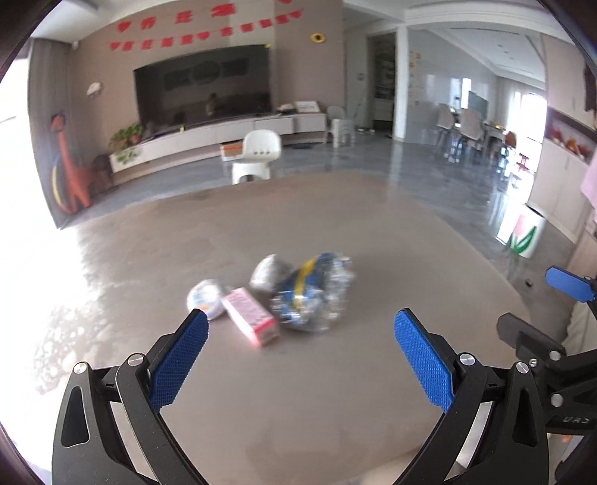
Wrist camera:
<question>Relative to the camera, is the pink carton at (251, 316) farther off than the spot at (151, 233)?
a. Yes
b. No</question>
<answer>b</answer>
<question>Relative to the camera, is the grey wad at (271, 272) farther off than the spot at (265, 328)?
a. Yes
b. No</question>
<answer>a</answer>
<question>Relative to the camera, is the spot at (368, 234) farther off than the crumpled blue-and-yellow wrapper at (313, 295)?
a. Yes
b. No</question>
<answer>a</answer>
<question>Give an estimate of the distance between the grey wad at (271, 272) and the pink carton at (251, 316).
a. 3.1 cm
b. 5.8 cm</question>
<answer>b</answer>
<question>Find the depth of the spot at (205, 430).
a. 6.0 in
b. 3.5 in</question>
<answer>a</answer>
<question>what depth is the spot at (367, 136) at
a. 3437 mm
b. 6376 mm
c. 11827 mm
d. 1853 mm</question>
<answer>a</answer>
